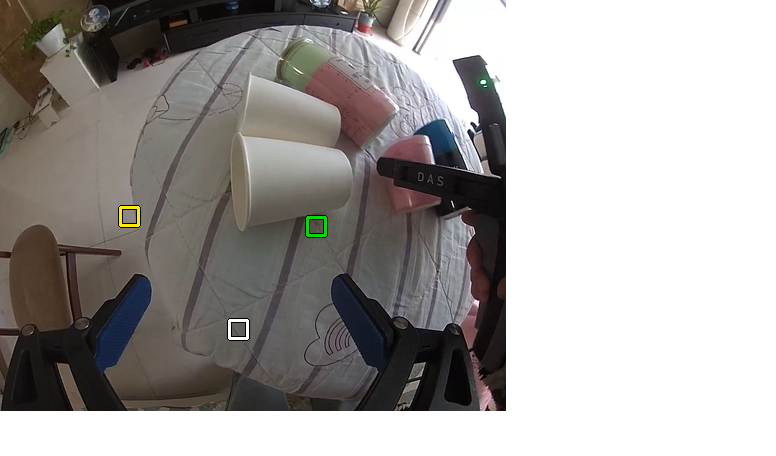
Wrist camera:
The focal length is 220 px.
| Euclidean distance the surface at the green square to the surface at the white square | 12 cm |
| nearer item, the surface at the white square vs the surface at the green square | the surface at the white square |
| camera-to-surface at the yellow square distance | 92 cm |
